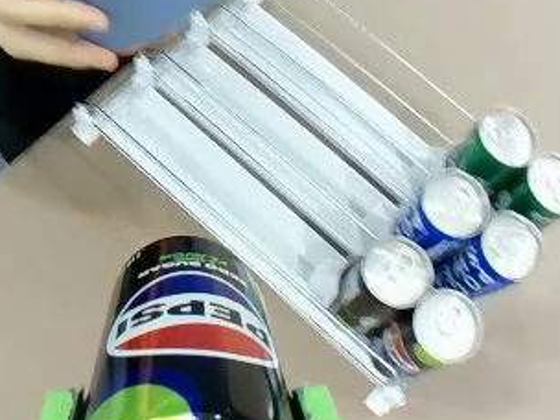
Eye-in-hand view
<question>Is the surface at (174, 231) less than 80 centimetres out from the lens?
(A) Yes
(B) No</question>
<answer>A</answer>
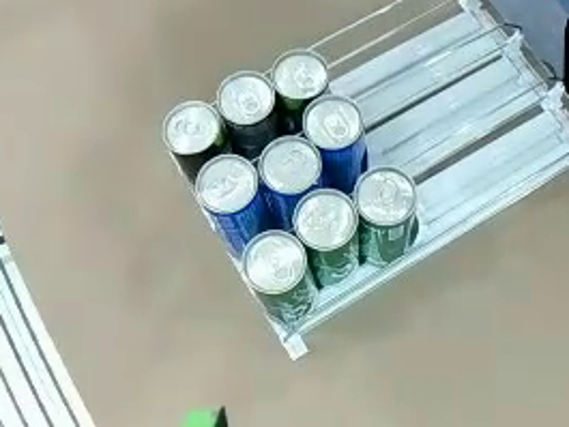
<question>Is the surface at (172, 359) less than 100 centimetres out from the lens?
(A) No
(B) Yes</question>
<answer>B</answer>
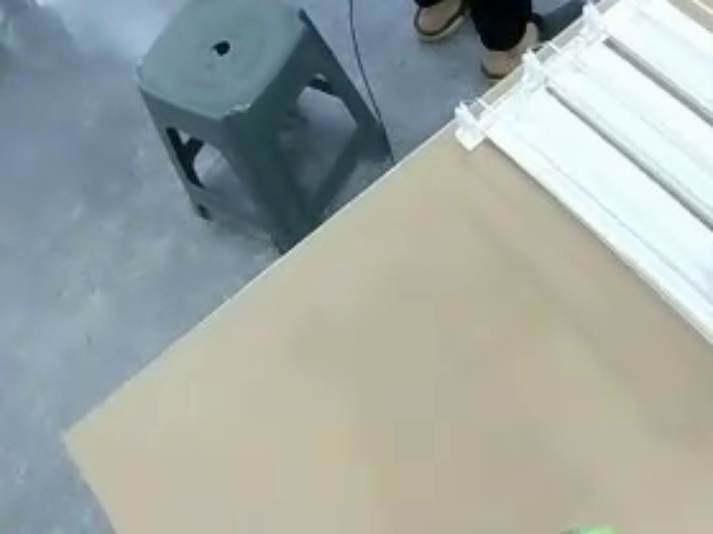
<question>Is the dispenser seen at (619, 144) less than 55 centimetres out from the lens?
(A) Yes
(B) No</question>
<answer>B</answer>
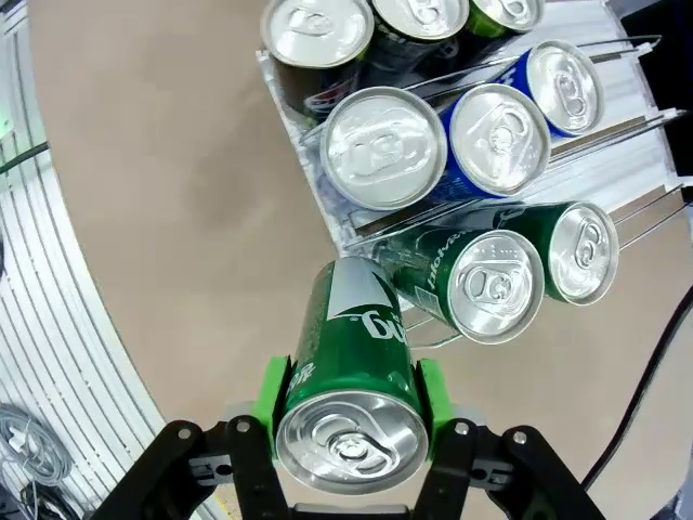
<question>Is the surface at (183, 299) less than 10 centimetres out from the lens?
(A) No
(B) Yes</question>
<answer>A</answer>
